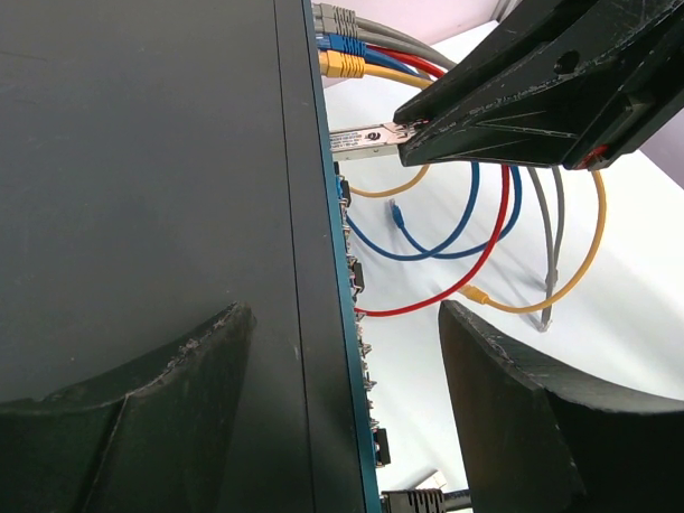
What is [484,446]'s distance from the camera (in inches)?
3.99

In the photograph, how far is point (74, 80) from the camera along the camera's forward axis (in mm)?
193

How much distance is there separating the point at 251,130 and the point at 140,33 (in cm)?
7.7

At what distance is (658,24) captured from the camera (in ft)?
0.506

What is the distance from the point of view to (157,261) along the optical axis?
16.4cm

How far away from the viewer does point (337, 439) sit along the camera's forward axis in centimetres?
14.8

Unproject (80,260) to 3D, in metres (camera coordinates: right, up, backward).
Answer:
(-0.095, -0.001, -0.158)

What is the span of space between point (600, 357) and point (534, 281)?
118mm

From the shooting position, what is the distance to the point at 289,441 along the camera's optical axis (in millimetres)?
145

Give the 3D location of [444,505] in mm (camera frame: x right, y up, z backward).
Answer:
(39, -94, -163)

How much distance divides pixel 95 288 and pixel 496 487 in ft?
0.462

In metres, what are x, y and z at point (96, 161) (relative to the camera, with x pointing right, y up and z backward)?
(-0.099, 0.038, -0.177)

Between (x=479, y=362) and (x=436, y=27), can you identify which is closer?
(x=479, y=362)

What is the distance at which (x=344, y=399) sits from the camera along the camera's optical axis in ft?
0.510

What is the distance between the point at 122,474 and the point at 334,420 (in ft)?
0.303

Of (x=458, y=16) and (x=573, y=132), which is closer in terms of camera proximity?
(x=573, y=132)

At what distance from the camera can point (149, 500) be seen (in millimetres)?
77

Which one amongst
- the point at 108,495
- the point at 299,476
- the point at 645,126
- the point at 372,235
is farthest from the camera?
the point at 372,235

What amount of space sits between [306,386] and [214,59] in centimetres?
16.3

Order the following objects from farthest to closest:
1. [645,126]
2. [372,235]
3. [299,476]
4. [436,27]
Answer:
[436,27] → [372,235] → [645,126] → [299,476]

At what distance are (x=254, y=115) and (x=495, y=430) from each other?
0.556ft

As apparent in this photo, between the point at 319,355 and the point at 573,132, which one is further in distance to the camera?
the point at 573,132

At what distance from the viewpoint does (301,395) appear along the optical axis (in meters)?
0.153
